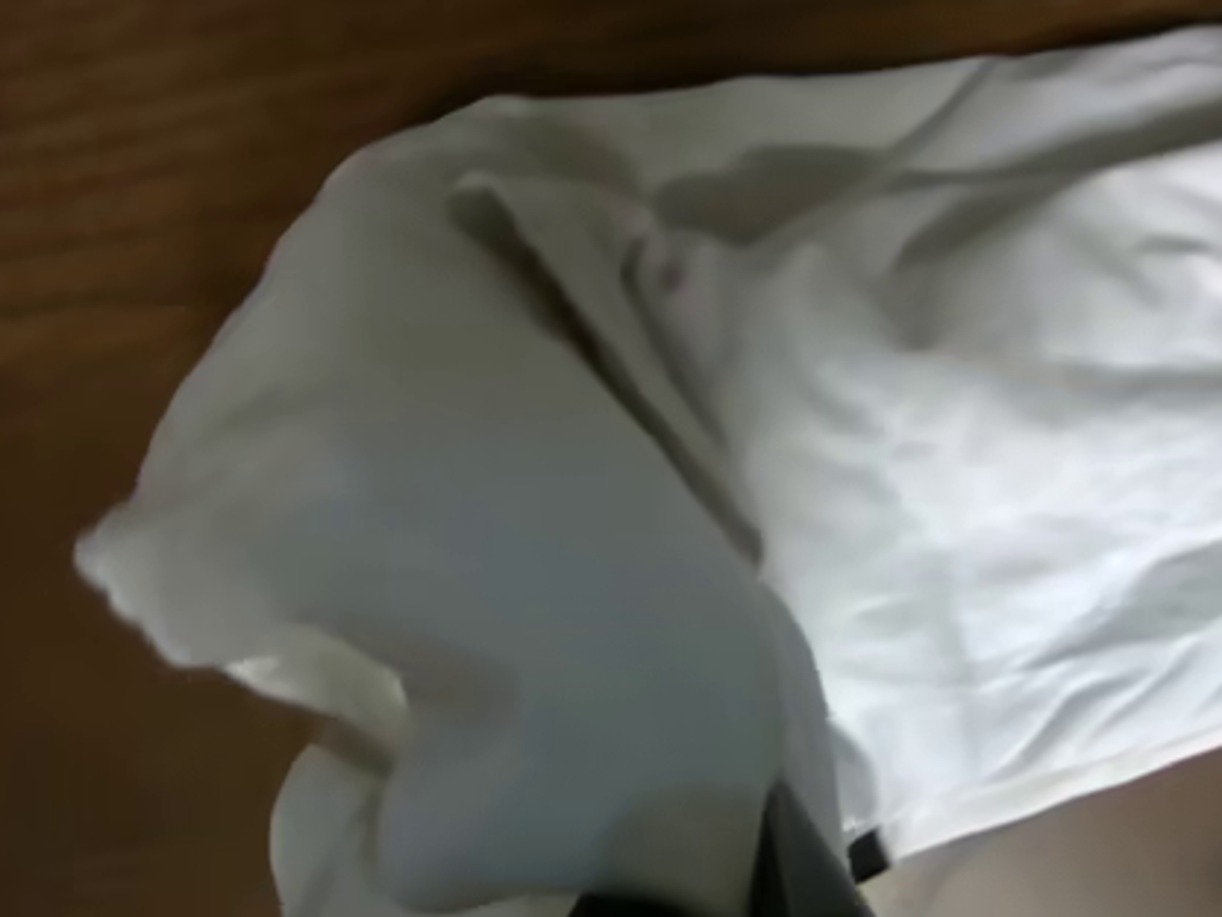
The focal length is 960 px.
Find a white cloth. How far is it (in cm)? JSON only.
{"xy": [985, 301], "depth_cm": 22.5}
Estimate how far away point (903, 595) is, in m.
0.232
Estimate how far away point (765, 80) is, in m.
0.238
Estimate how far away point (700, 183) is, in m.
0.239
